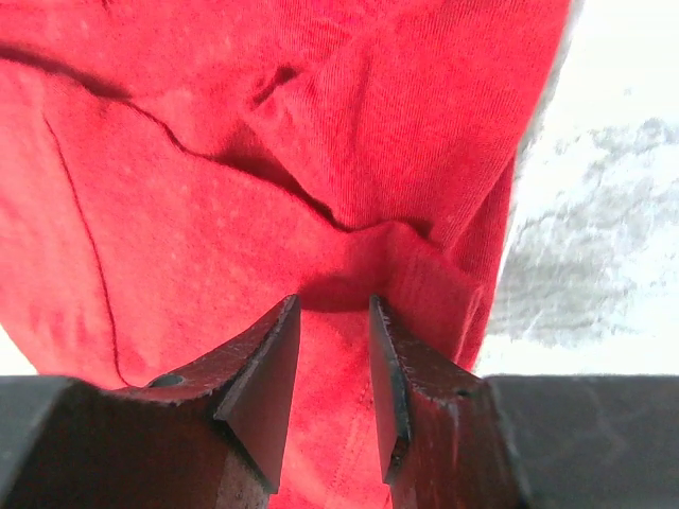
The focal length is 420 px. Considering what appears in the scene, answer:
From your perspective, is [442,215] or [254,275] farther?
[254,275]

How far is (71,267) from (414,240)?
16.1 cm

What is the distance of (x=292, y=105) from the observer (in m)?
0.12

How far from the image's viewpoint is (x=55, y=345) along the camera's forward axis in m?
0.22

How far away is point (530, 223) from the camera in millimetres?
126

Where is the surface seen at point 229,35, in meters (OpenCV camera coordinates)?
(-0.036, -0.066, 0.125)

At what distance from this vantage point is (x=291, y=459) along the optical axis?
18.7 centimetres

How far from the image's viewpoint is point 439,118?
11.8cm

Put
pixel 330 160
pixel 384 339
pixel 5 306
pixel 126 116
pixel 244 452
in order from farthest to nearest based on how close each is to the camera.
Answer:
pixel 5 306, pixel 126 116, pixel 330 160, pixel 384 339, pixel 244 452

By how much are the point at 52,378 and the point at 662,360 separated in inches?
6.16

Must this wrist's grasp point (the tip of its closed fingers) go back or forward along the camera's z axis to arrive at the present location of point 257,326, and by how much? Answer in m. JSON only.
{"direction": "back", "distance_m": 0.037}

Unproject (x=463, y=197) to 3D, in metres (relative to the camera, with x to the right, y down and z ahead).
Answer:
(0.034, -0.016, 0.123)

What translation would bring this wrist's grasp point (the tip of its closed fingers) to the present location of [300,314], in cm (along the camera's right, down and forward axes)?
(-1.2, 0.5, 0.7)

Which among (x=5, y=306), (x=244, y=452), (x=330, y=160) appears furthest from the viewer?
(x=5, y=306)

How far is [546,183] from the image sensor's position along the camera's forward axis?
12.0 centimetres

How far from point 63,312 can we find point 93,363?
0.098 feet

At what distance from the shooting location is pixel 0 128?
170 millimetres

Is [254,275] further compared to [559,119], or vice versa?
[254,275]

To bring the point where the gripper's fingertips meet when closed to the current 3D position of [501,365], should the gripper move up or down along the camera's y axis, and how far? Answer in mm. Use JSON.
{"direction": "down", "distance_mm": 22}

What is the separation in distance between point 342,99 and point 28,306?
0.20m

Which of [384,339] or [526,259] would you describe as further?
[526,259]

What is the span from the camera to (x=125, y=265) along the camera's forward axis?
7.03 inches

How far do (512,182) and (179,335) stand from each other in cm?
14.8

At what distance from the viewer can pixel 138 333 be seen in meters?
0.19

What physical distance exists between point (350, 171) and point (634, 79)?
3.06 inches

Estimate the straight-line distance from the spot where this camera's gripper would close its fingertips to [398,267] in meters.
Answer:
0.03

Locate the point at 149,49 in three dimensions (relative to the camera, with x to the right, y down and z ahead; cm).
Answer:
(-6.7, -6.9, 13.9)
